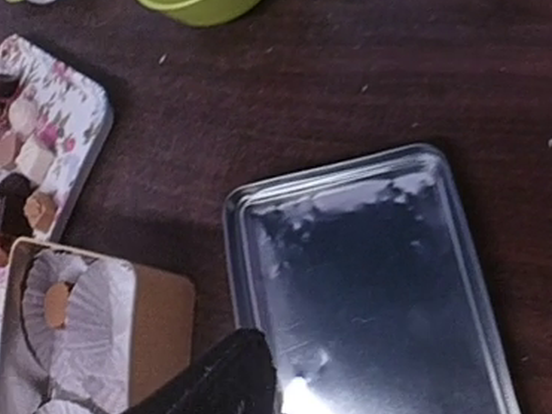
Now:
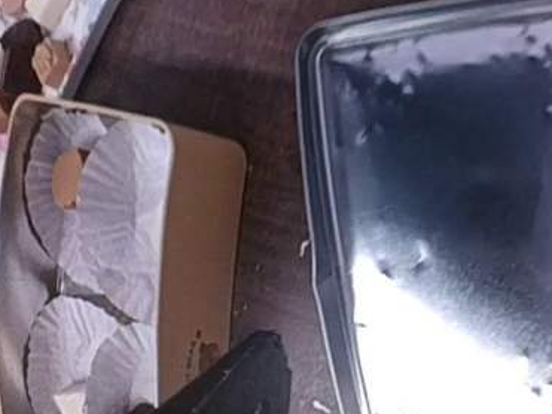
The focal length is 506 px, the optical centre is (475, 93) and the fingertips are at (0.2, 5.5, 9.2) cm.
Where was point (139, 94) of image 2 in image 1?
[111, 240]
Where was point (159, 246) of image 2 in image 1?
[128, 358]
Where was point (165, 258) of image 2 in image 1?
[133, 367]
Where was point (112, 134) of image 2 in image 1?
[91, 271]
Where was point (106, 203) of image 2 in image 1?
[89, 324]
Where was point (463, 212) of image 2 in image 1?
[353, 325]
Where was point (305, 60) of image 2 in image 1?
[232, 214]
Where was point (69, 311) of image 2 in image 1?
[59, 412]
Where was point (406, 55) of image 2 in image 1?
[305, 208]
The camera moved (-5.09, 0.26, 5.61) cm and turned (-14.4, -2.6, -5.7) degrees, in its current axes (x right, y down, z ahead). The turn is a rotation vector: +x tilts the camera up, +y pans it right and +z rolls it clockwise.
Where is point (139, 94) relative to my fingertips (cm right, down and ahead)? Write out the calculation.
In image 1: (111, 240)
Lens distortion: too large to triangulate
Depth: about 21.4 cm
Right of the camera: about -16.8 cm
Down from the camera: about 0.0 cm
Offset = (right, down, depth) - fingertips = (-16.8, 0.0, 21.4) - (0.2, 5.5, 9.2) = (-17.0, -5.5, 12.2) cm
Would the fingertips close on that exact spot? no
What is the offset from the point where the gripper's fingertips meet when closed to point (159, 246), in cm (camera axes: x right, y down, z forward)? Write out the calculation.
In image 1: (128, 358)
Lens distortion: too large to triangulate
Depth: about 14.3 cm
Right of the camera: about -10.7 cm
Down from the camera: about 5.2 cm
Offset = (right, down, depth) - fingertips = (-10.7, 5.2, 14.3) - (0.2, 5.5, 9.2) = (-10.9, -0.3, 5.1) cm
Would the fingertips close on that exact spot? no
